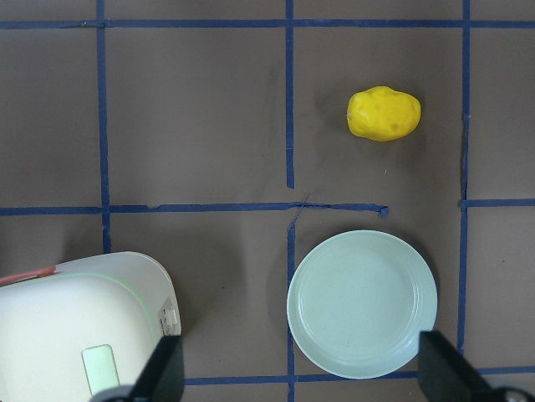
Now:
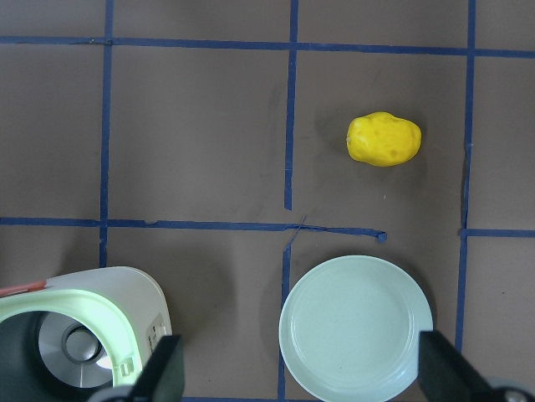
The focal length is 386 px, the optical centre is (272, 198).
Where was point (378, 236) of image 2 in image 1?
[380, 211]
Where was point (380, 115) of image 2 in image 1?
[380, 89]
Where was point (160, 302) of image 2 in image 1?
[168, 285]
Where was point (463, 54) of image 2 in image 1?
[459, 26]
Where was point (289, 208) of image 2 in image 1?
[292, 187]
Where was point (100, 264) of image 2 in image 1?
[104, 250]
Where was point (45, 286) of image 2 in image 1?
[54, 272]
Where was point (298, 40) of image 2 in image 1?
[294, 17]
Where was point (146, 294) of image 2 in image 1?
[155, 277]
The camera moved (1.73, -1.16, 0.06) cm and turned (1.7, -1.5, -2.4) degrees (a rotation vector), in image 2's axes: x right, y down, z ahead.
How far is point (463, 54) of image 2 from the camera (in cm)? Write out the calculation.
Match in image 1: (459, 26)
Lens distortion: small
Without the rotation = (459, 26) rotated by (-1.7, 1.5, 2.4) degrees = (476, 46)
Disparity in x = 476 - 463 = 13 px
Pixels from centre = 476 - 272 = 204 px
Depth = (focal length · move right - pixels from centre · move ahead) / disparity = (386 · 1.73 - 204 · 0.06) / 13 = (667.78 - 12.24) / 13 = 655.54 / 13 = 50.4 cm
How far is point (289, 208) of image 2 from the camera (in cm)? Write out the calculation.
Match in image 1: (292, 187)
Lens distortion: small
Without the rotation = (292, 187) rotated by (-1.7, 1.5, 2.4) degrees = (302, 200)
Disparity in x = 302 - 289 = 13 px
Pixels from centre = 302 - 272 = 30 px
Depth = (focal length · move right - pixels from centre · move ahead) / disparity = (386 · 1.73 - 30 · 0.06) / 13 = (667.78 - 1.8) / 13 = 665.98 / 13 = 51.2 cm
